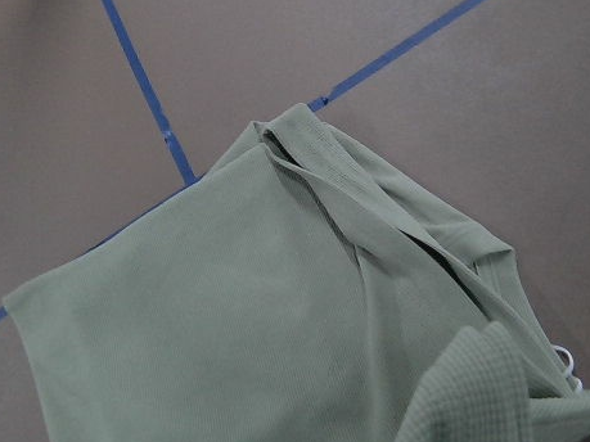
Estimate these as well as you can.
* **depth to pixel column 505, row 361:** 16 centimeters
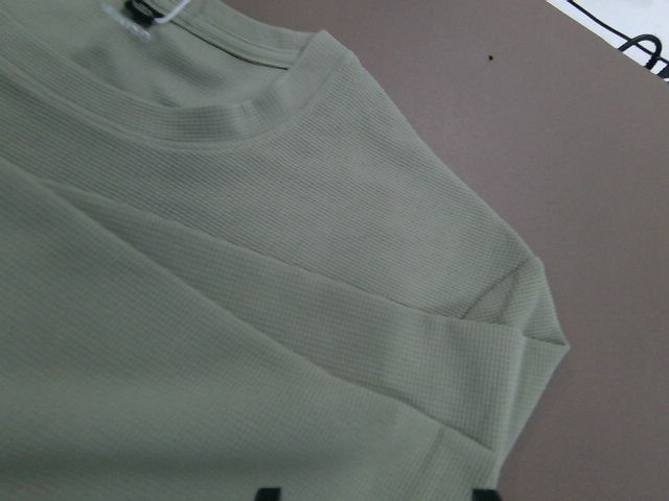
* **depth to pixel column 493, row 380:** 24 centimeters
